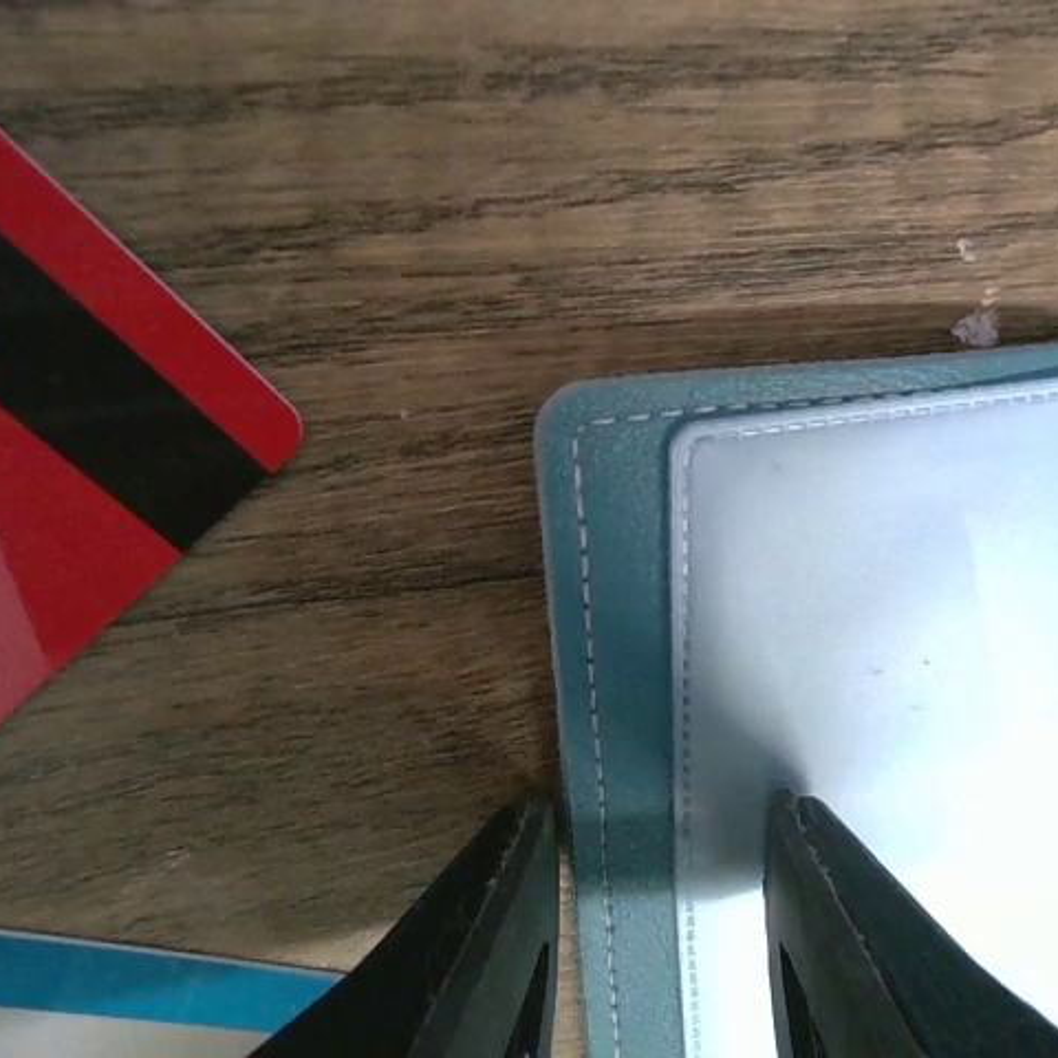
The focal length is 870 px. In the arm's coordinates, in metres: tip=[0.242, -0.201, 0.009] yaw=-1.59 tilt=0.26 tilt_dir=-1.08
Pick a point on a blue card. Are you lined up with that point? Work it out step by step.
Blue card: pixel (122, 979)
Spot straight below the gripper: (657, 837)
Gap right in the image ≈ -0.058 m
Gap up in the image ≈ -0.009 m
Image right, in the arm's axes = (cos(yaw), sin(yaw)) = (cos(-1.59), sin(-1.59)) = (-0.019, -1.000)
Image up, in the arm's axes = (-sin(yaw), cos(yaw)) = (1.000, -0.019)
Move = gap right × image right + gap up × image up = -0.058 × (-0.019, -1.000) + (-0.009) × (1.000, -0.019) = (-0.008, 0.058) m
Goal = tip + move = (0.242, -0.201) + (-0.008, 0.058) = (0.234, -0.143) m
Length of the move = √((-0.008)² + 0.058²) = 0.059 m
Lined up (within 0.02 m)? 0.059 ≥ 0.02, so no
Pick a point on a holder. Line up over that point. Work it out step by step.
Holder: pixel (935, 664)
Spot straight below the gripper: (657, 837)
Gap right in the image ≈ 0.033 m
Gap up in the image ≈ 0.018 m
Image right, in the arm's axes = (cos(yaw), sin(yaw)) = (cos(-1.59), sin(-1.59)) = (-0.019, -1.000)
Image up, in the arm's axes = (-sin(yaw), cos(yaw)) = (1.000, -0.019)
Move = gap right × image right + gap up × image up = 0.033 × (-0.019, -1.000) + 0.018 × (1.000, -0.019) = (0.017, -0.033) m
Goal = tip + move = (0.242, -0.201) + (0.017, -0.033) = (0.259, -0.234) m
Length of the move = √(0.017² + (-0.033)²) = 0.037 m
Lined up before the move (within 0.02 m)? 0.037 ≥ 0.02, so no
